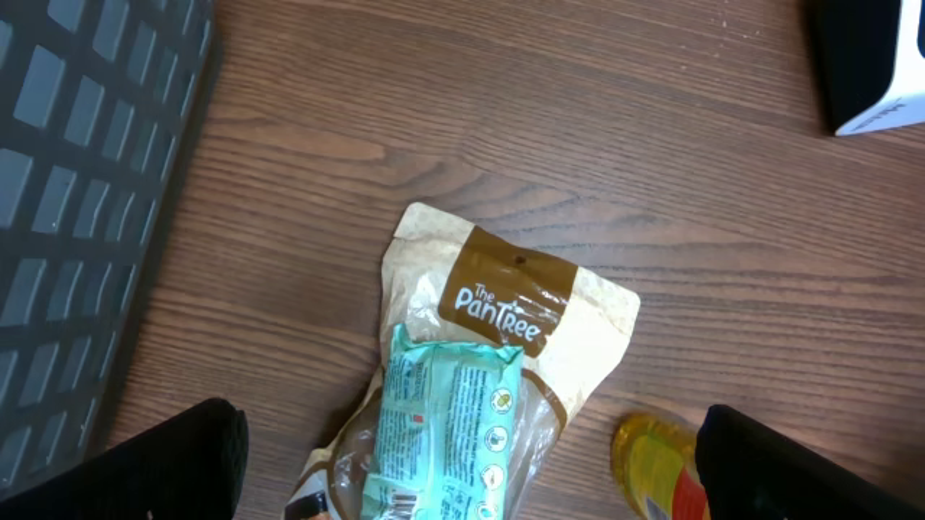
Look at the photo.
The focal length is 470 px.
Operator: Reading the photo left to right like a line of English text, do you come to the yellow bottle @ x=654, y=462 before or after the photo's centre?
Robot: after
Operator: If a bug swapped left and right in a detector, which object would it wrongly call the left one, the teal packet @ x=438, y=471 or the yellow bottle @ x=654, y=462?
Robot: the yellow bottle
